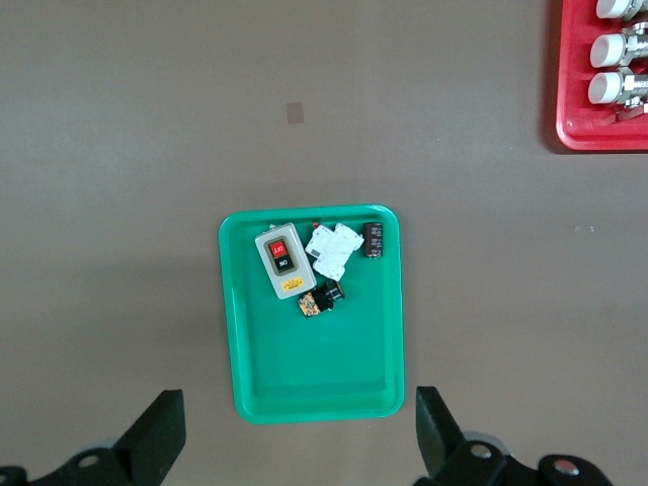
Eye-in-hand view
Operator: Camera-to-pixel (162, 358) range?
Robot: Roughly 62.4 cm
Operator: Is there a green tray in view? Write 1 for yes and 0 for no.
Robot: 1
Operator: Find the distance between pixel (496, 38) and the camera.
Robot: Roughly 55.6 cm
